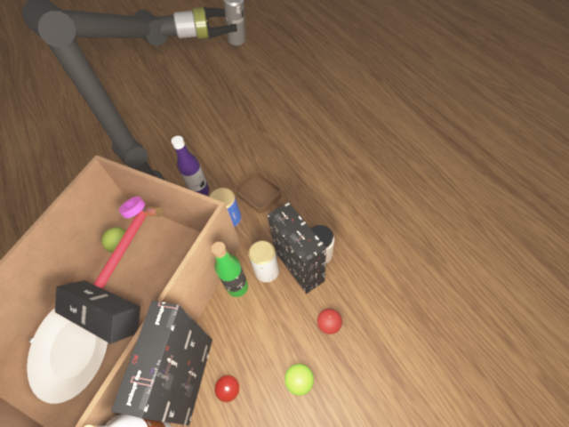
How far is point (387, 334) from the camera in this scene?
914mm

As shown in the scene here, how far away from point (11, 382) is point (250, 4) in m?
1.673

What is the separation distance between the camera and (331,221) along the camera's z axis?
1.094 meters

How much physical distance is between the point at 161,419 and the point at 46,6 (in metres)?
0.802

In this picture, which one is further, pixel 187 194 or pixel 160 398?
pixel 187 194

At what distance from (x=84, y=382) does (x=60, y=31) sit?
2.437 feet

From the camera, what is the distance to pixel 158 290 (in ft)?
3.335

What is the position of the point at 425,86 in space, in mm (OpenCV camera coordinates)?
(510, -459, 1359)

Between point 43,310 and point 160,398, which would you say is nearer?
point 160,398

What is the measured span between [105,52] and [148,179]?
1001 mm

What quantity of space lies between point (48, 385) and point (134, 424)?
349mm

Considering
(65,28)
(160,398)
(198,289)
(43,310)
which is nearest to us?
(160,398)

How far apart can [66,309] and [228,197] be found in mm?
462

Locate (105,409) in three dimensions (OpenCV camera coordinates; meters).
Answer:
(-0.339, 0.371, 0.711)

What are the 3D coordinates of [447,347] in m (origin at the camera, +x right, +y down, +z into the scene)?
(0.386, 0.317, 0.889)

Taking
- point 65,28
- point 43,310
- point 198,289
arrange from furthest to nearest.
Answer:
point 43,310 → point 198,289 → point 65,28

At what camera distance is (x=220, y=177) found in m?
1.210

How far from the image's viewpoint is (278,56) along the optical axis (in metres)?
1.514

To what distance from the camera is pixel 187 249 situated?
107.6cm

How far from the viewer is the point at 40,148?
1340 mm

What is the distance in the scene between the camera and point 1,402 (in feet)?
2.849

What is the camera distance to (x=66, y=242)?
0.992 meters

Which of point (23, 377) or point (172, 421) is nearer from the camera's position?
point (172, 421)
